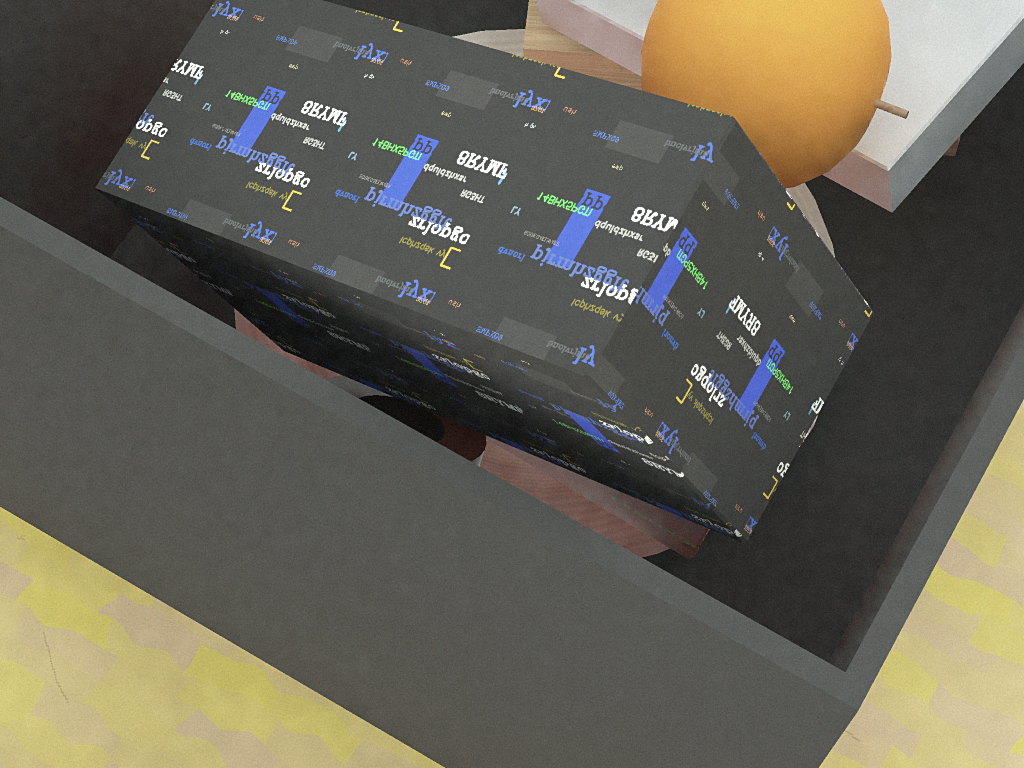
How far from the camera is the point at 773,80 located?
26.32 inches

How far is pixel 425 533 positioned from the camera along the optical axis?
23.98 inches

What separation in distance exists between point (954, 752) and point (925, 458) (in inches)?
4.13

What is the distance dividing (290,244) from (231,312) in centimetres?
24.3

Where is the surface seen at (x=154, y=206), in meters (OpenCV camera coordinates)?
(-0.094, -0.046, 0.620)

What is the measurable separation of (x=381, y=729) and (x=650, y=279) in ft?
0.92

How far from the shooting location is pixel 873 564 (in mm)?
808

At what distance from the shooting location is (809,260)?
23.02 inches

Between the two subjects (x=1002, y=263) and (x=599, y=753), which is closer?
(x=599, y=753)

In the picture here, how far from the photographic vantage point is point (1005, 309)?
2.806ft

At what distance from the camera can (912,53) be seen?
0.74 metres

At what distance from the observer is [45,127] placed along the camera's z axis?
0.72 metres

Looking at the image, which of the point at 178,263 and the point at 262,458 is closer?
the point at 262,458

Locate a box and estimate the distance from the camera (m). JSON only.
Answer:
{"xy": [500, 246], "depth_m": 0.558}

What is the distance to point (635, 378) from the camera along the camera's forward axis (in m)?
0.54

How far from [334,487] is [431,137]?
9.7cm

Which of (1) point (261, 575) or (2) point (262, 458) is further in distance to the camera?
(1) point (261, 575)

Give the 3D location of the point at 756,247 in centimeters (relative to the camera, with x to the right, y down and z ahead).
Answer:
(5.8, -3.3, 56.5)
